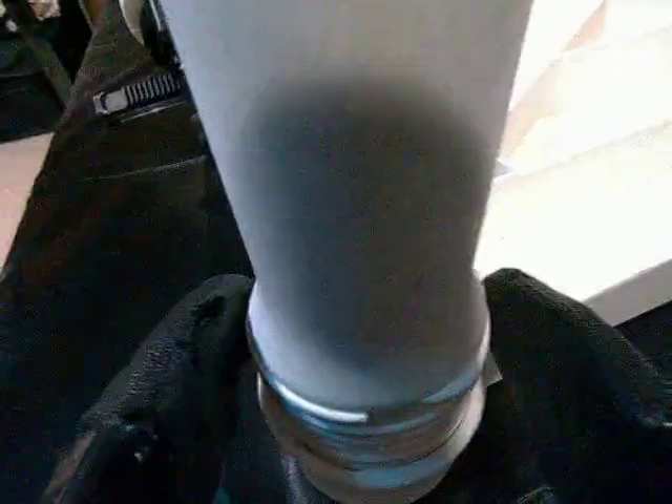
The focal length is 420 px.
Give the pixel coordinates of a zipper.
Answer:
(138, 95)

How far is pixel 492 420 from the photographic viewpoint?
0.147 meters

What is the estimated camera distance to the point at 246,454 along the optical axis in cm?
14.3
